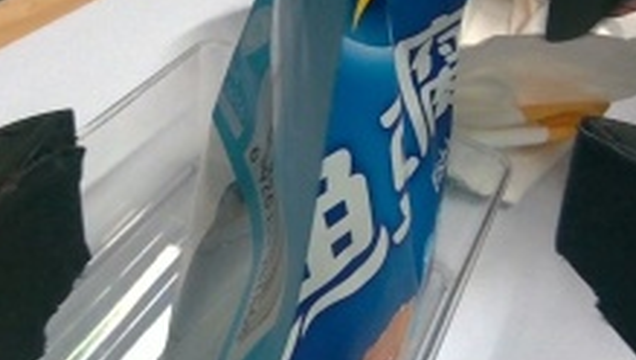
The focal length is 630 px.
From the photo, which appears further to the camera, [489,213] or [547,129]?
[547,129]

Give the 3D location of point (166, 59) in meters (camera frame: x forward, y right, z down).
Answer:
(0.426, -0.105, -0.084)

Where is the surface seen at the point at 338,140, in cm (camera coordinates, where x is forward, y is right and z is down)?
(12.7, 0.4, -0.8)

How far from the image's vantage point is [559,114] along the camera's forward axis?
36.3cm

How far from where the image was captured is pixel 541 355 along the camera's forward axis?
29.8cm

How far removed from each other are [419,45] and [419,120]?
22 millimetres

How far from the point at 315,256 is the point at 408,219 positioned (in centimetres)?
3.6

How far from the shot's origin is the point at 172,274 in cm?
29.8

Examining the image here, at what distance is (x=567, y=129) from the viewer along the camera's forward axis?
367 mm

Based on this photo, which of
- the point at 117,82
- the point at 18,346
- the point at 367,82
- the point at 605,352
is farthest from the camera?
the point at 117,82

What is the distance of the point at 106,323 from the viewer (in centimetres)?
27.3

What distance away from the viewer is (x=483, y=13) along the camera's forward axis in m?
0.508

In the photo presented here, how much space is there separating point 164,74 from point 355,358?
0.589 ft

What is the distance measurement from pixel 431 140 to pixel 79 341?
174 millimetres

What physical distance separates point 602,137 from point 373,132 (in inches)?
1.92

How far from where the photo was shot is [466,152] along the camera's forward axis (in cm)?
35.0

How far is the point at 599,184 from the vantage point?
96 mm

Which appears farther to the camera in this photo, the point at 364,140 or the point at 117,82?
the point at 117,82

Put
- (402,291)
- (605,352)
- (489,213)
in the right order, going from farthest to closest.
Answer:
(605,352)
(489,213)
(402,291)

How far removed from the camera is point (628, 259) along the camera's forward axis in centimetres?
9.2

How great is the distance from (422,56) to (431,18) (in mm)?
12

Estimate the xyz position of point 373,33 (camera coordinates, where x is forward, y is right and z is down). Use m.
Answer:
(0.127, 0.011, -0.030)

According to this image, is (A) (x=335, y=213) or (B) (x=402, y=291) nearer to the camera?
(A) (x=335, y=213)
